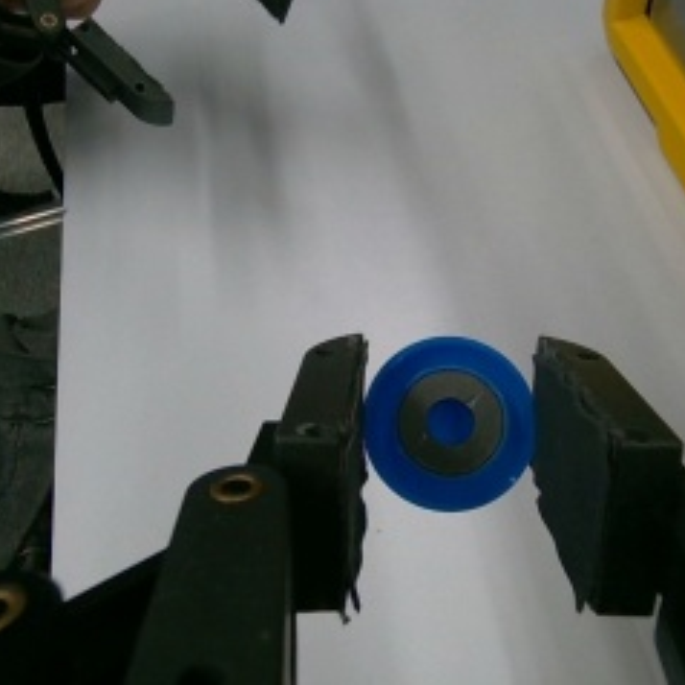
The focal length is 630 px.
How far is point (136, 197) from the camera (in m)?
0.328
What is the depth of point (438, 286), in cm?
27.5
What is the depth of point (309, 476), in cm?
7.3
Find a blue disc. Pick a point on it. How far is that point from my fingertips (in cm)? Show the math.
Where the fingertips would meet: at (436, 387), depth ≈ 11.2 cm
Blue disc: at (450, 398), depth ≈ 8.8 cm
Ahead = object depth − fingertip depth = 8.8 − 11.2 = -2.4 cm
Right of the fingertips ≈ 0.0 cm
Down from the fingertips ≈ 0.0 cm
Total distance = √(ahead² + right² + down²) = √((-2.4)² + 0.0² + 0.0²) = 2.4 cm
